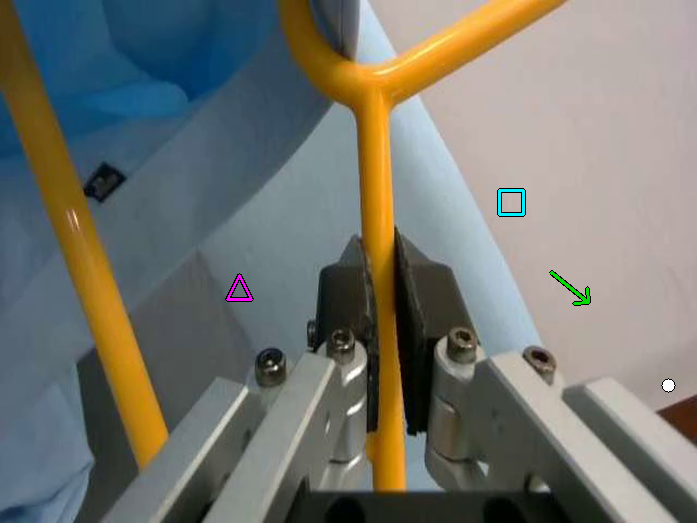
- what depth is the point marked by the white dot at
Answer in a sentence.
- The point marked by the white dot lies at roughly 575mm from the camera.
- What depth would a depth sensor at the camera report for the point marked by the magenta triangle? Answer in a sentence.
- The depth of the point marked by the magenta triangle is 571mm.
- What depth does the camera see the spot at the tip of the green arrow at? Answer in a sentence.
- Measured from the camera, the spot at the tip of the green arrow is 585mm away.
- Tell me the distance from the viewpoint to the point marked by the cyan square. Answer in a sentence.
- In camera coordinates, the point marked by the cyan square has a depth of 589mm.
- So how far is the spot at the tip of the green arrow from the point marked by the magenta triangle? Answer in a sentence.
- The estimated distance from the point marked by the magenta triangle to the spot at the tip of the green arrow is 577mm.
